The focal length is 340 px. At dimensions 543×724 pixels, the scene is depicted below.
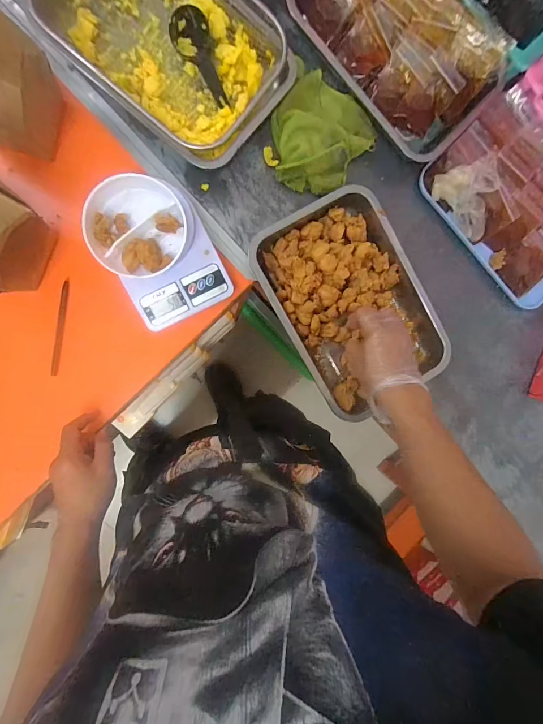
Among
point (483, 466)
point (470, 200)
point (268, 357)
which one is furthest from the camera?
point (268, 357)

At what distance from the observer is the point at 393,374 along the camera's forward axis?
431 mm

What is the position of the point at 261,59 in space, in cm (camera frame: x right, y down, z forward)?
(-1.5, -42.8, 48.4)

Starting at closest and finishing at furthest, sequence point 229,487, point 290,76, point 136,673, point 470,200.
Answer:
1. point 136,673
2. point 229,487
3. point 290,76
4. point 470,200

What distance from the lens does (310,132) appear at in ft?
1.580

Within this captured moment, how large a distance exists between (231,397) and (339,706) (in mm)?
1225

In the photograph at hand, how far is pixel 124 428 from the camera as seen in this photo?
1063 mm

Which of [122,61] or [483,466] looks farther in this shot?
[483,466]

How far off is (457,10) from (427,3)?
4.5cm

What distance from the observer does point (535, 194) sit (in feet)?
1.802

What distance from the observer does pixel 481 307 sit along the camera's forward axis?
1.867 ft

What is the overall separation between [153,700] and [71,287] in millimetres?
484

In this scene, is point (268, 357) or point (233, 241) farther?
point (268, 357)

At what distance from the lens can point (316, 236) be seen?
0.514 metres

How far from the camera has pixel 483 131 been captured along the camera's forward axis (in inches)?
20.92

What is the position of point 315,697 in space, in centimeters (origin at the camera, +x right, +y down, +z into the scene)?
(1.9, 14.7, 15.1)

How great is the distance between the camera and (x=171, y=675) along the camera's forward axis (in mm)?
175

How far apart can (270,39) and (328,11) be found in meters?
0.107

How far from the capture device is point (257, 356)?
131.5cm

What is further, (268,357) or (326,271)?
(268,357)

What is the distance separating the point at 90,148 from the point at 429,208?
0.514m

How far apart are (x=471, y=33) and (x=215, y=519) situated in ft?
2.405

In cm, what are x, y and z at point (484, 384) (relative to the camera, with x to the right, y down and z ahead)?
(37.0, 4.0, 59.4)
